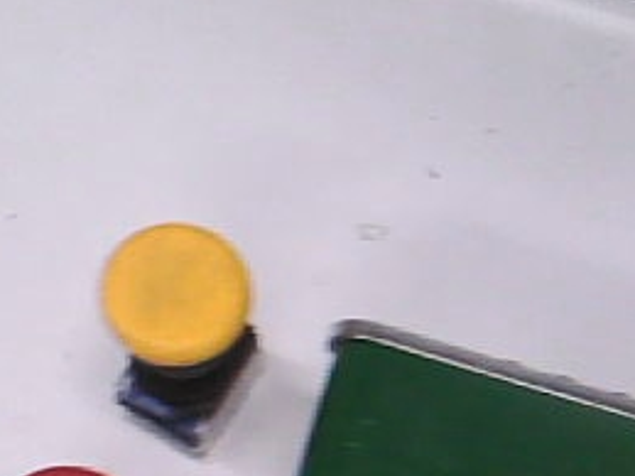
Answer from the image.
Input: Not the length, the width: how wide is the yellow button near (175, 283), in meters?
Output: 0.036 meters
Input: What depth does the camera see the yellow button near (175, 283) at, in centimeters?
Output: 29.9 centimeters
